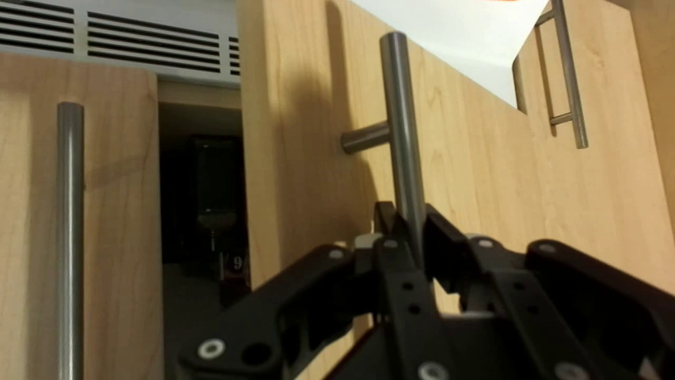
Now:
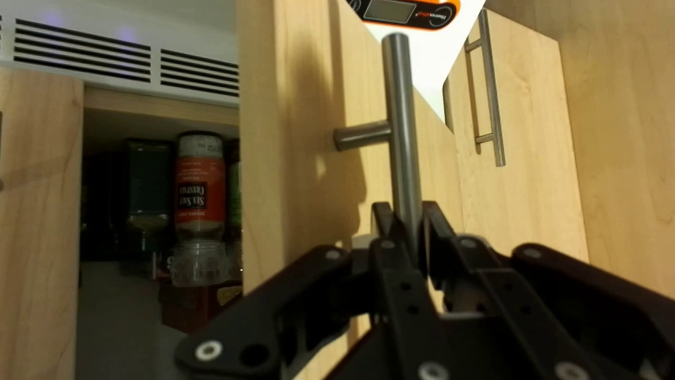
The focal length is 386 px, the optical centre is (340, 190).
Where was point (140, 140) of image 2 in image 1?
[206, 135]
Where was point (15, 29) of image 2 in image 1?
[87, 23]
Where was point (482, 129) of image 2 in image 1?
[556, 109]
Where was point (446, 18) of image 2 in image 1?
out of view
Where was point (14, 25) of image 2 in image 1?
[86, 18]
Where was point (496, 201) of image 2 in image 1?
[575, 187]
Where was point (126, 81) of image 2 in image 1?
[197, 72]
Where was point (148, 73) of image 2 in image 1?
[218, 62]
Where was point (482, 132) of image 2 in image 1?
[557, 112]
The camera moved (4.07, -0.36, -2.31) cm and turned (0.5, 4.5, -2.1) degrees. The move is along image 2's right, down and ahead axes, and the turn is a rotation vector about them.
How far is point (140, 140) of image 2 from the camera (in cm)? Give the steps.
Same point in image 1: (206, 135)
Lens distortion: small
With the camera's turn undone = (206, 135) rotated by (-0.5, -4.5, 2.1) degrees = (173, 131)
Disparity in x = 173 − 140 = 33 px
Pixels from centre = 173 − 340 = -167 px
Depth = (focal length × move right − pixels from centre × move ahead) / disparity = (386 × 4.07 − (-167) × (-2.31)) / 33 = (1571.02 − 385.77) / 33 = 1185.25 / 33 = 35.9 cm
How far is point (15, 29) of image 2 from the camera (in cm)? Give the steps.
Same point in image 1: (87, 23)
Lens distortion: small
With the camera's turn undone = (87, 23) rotated by (-0.5, -4.5, 2.1) degrees = (49, 7)
Disparity in x = 49 − 15 = 34 px
Pixels from centre = 49 − 340 = -291 px
Depth = (focal length × move right − pixels from centre × move ahead) / disparity = (386 × 4.07 − (-291) × (-2.31)) / 34 = (1571.02 − 672.21) / 34 = 898.81 / 34 = 26.4 cm
